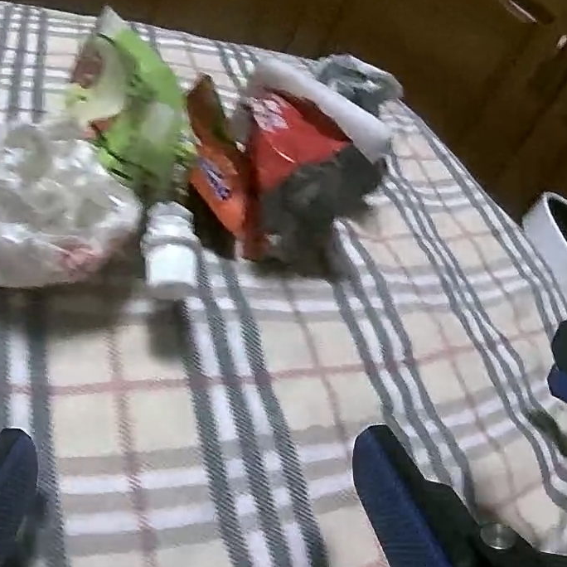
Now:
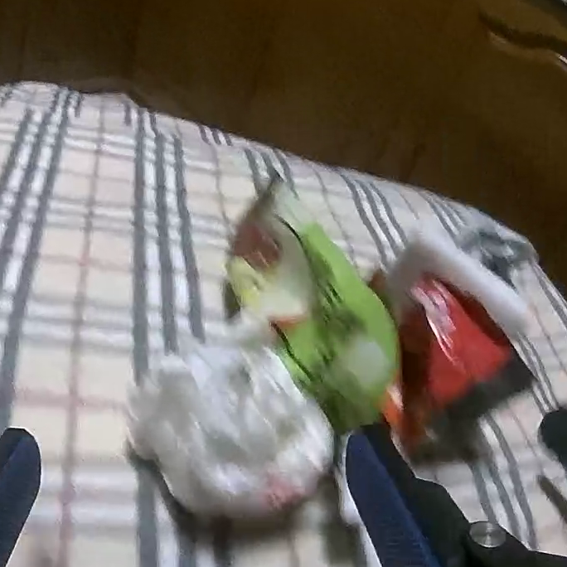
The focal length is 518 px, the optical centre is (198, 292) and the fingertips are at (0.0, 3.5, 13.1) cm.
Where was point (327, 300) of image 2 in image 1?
[131, 86]
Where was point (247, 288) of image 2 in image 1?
[75, 104]
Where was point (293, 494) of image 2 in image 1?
[88, 256]
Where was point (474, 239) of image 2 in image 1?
[332, 72]
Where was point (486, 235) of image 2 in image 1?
[344, 70]
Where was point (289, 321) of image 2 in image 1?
[106, 120]
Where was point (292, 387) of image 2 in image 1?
[97, 166]
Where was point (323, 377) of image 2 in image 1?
[129, 156]
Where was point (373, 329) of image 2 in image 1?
[164, 95]
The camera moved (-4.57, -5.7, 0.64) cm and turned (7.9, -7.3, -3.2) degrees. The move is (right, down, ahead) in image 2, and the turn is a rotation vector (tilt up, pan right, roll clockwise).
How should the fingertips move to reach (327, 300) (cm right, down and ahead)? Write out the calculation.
Match in image 1: (131, 86)
Lens distortion: too large to triangulate
Depth ≈ 19.0 cm
Right of the camera = (x - centre x) × depth / focal length = (327 - 198) × 19.0 / 518 = 4.7 cm
Down from the camera = (y - centre y) × depth / focal length = (300 - 292) × 19.0 / 518 = 0.3 cm
Offset = (right, down, depth) - fingertips = (4.7, 0.3, 19.0) - (0.0, 3.5, 13.1) = (4.7, -3.2, 5.9) cm
Would the fingertips close on that exact spot? no
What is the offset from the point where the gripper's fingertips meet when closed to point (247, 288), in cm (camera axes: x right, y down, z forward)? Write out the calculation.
Match in image 1: (75, 104)
Lens distortion: too large to triangulate
Depth ≈ 22.5 cm
Right of the camera = (x - centre x) × depth / focal length = (247 - 198) × 22.5 / 518 = 2.1 cm
Down from the camera = (y - centre y) × depth / focal length = (288 - 292) × 22.5 / 518 = -0.2 cm
Offset = (right, down, depth) - fingertips = (2.1, -0.2, 22.5) - (0.0, 3.5, 13.1) = (2.1, -3.7, 9.4) cm
Would the fingertips close on that exact spot? no
